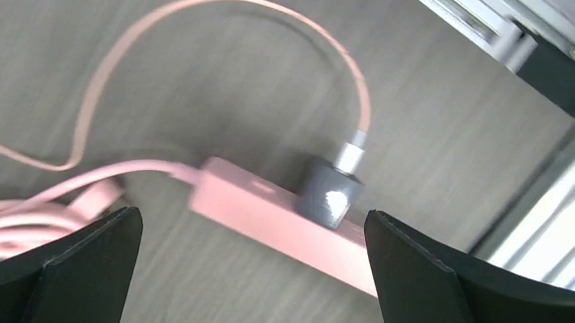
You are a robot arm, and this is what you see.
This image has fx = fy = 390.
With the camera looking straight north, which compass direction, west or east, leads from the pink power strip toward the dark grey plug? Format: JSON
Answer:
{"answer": "east"}
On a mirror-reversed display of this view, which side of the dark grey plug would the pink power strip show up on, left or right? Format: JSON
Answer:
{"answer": "right"}
